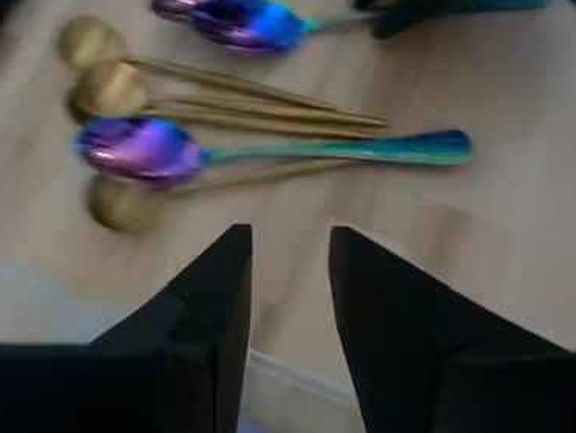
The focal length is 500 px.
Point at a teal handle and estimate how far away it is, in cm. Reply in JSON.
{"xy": [440, 147], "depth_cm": 25.2}
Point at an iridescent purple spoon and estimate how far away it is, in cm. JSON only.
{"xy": [142, 149], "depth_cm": 26.4}
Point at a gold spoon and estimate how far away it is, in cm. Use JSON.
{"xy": [124, 206], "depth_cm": 26.4}
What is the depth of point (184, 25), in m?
0.318
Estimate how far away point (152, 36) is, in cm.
31.9
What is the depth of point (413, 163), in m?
0.258
